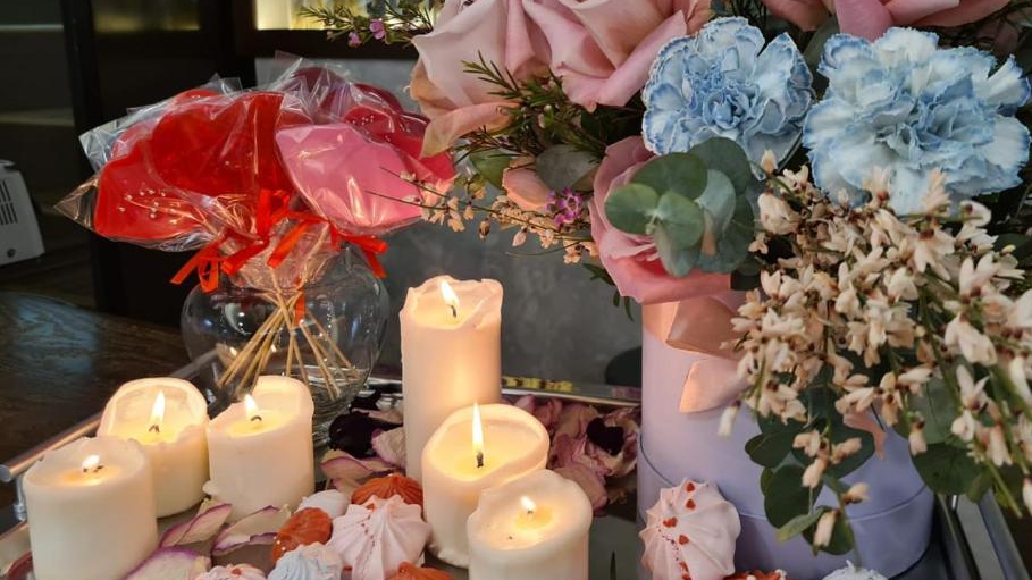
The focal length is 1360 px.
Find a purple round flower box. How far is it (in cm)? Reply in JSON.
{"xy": [739, 481], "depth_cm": 71.8}
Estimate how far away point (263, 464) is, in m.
0.799
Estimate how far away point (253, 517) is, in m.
0.788
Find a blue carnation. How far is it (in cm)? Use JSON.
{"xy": [915, 118], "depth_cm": 57.2}
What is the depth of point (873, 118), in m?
0.572
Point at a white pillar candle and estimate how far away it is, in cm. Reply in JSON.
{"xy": [446, 355], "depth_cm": 82.2}
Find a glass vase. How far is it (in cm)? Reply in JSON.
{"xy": [291, 329], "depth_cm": 91.2}
